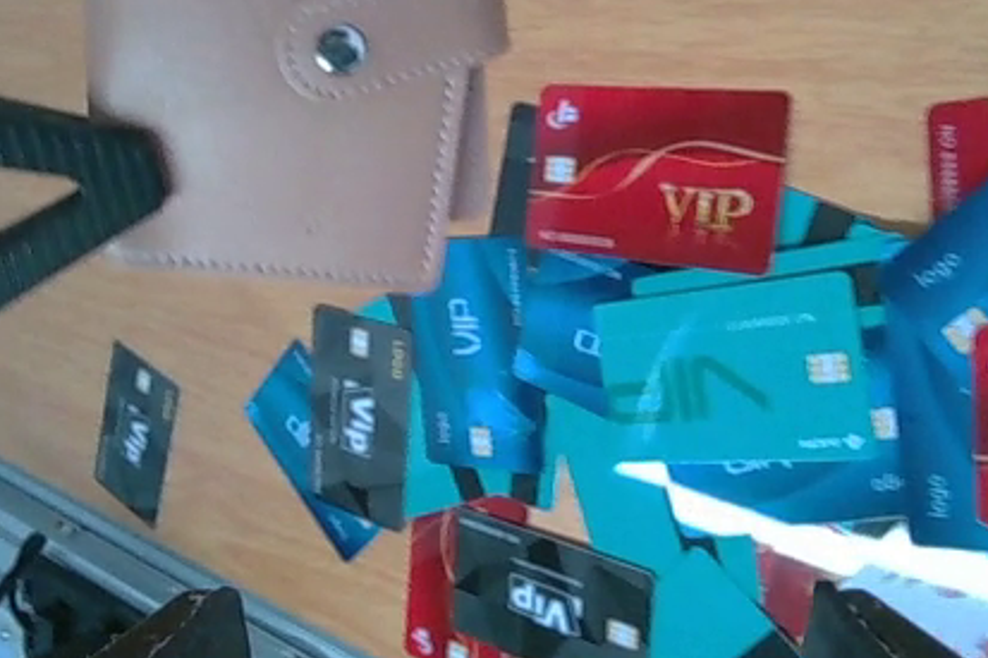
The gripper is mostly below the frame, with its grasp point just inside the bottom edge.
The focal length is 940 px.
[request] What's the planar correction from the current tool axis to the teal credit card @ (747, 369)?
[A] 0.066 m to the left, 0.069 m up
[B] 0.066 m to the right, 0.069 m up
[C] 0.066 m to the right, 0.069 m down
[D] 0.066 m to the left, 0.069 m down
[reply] [C]
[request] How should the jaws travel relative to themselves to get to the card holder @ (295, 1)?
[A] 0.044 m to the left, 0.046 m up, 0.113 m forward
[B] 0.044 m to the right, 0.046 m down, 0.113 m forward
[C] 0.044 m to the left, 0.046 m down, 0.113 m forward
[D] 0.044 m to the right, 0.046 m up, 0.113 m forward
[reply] [A]
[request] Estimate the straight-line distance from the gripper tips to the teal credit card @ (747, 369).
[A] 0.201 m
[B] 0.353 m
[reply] [A]
